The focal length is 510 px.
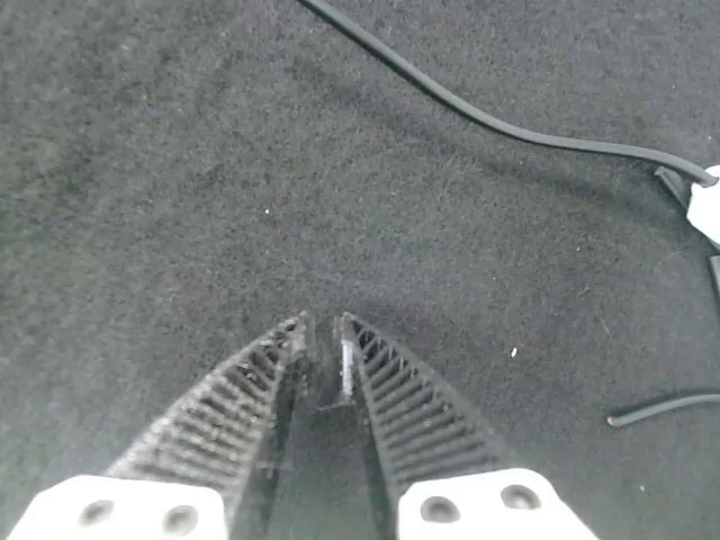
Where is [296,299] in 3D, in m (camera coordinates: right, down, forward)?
(-0.015, 0.010, 0.131)

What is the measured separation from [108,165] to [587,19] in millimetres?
141

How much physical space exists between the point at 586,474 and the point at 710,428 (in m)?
0.044

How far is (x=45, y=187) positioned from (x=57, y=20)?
40 mm

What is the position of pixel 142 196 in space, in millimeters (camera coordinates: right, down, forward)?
(-51, -16, 125)

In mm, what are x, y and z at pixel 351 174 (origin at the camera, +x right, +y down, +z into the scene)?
(-1, -23, 136)

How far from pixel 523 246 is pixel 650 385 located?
56 mm

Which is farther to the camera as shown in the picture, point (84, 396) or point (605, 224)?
point (605, 224)

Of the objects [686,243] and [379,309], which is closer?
[379,309]

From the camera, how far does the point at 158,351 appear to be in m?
0.123

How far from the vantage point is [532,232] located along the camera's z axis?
146mm

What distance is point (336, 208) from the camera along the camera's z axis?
0.134m

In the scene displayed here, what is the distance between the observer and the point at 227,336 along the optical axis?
127 millimetres

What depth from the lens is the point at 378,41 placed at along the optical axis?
0.139m

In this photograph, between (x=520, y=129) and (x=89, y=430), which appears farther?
(x=520, y=129)

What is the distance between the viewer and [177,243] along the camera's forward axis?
126 mm

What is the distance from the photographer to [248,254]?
0.423 ft

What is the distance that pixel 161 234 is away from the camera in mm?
125

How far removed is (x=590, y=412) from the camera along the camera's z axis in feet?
0.478

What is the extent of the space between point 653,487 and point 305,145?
139 millimetres

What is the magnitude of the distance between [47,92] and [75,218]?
3.1 centimetres
